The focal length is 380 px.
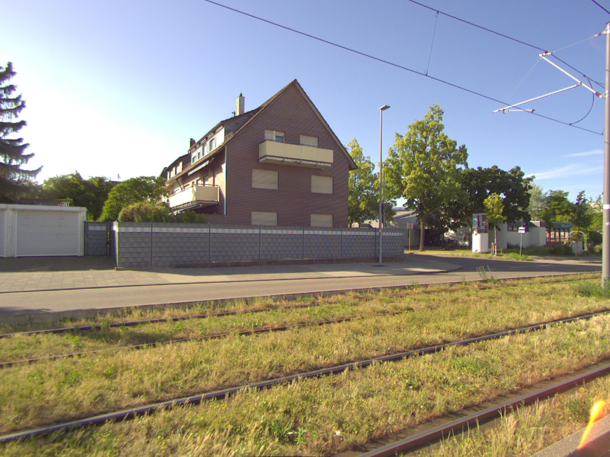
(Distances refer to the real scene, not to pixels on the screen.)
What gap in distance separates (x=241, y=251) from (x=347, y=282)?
7063 mm

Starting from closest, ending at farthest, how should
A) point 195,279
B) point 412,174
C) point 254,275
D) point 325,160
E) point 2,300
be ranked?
point 2,300, point 195,279, point 254,275, point 325,160, point 412,174

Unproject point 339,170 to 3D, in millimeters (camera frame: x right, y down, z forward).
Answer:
(2561, -4231, 28592)

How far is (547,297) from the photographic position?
935cm

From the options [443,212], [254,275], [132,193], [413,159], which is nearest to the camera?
[254,275]

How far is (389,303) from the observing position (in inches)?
323

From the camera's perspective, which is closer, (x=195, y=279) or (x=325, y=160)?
(x=195, y=279)

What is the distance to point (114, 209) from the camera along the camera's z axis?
3293cm

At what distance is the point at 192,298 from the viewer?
8036mm

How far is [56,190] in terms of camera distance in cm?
4555

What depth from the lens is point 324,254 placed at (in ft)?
67.1

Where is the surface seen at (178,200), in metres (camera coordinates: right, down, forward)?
(-9.82, -2.06, 28.66)

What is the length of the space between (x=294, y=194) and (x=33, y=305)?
19986 millimetres

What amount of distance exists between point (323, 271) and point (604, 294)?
9095 millimetres

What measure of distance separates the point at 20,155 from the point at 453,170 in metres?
40.9

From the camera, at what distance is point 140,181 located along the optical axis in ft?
113

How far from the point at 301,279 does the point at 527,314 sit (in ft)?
23.7

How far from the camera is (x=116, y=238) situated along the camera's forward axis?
14.7m

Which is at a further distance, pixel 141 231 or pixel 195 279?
pixel 141 231

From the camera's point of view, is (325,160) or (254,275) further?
(325,160)

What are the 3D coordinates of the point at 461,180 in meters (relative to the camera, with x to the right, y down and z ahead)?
(17.15, -5.06, 42.30)

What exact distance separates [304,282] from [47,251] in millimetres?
12616

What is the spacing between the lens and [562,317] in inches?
303
